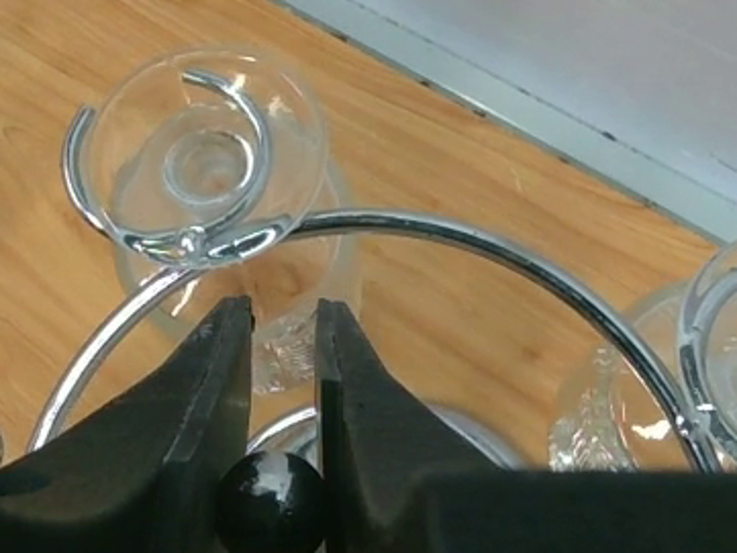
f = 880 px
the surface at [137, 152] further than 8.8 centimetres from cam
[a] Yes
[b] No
[a]
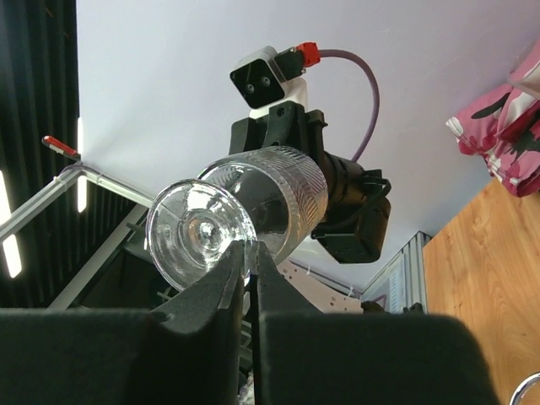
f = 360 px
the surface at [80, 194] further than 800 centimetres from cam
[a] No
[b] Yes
[a]
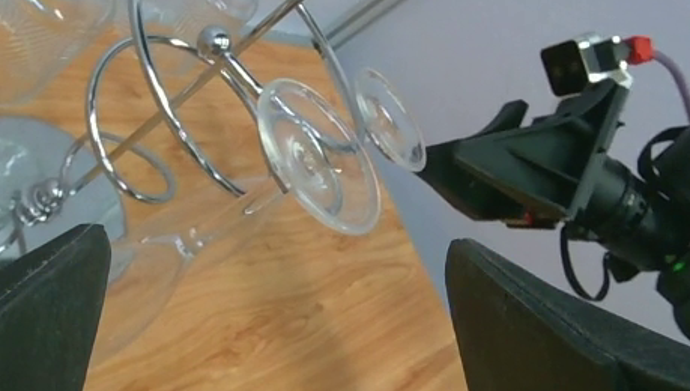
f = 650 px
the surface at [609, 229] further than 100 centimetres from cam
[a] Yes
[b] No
[b]
